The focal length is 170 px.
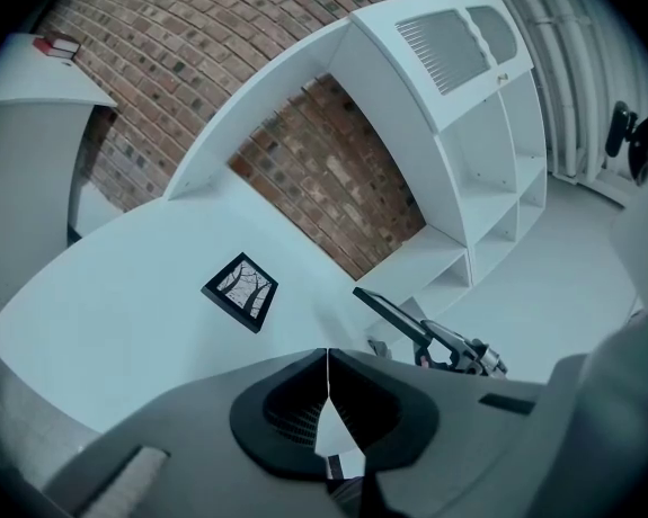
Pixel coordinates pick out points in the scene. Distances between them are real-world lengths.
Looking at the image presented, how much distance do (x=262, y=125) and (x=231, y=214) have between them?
314 mm

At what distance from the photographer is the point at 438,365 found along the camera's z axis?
0.709 feet

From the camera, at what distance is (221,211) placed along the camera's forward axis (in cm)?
41.5

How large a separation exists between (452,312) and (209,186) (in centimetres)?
106.2

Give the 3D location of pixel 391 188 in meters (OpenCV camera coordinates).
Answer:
(0.276, -0.292, 0.650)

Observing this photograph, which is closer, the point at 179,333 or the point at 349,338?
the point at 179,333

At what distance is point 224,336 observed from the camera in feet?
0.669

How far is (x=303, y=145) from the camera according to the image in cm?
52.0

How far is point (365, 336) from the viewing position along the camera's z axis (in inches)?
24.45

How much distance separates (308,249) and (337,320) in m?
0.279

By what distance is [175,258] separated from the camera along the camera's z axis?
213 mm

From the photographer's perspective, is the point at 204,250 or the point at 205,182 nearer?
the point at 204,250

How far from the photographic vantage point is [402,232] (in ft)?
2.531

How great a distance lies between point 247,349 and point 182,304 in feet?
0.364

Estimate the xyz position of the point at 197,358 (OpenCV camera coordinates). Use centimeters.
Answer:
(-14.8, 11.5, 15.4)

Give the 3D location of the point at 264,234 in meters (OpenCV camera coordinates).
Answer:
(-0.193, -0.080, 0.535)

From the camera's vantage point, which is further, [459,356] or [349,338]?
[349,338]

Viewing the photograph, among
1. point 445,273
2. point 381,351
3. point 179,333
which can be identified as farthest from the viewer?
point 445,273

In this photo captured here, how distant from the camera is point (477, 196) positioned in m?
0.540

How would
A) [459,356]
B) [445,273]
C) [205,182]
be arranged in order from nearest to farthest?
[459,356] → [205,182] → [445,273]

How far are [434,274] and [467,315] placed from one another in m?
0.337

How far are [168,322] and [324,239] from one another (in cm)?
61.6

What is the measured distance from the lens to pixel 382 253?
816 mm
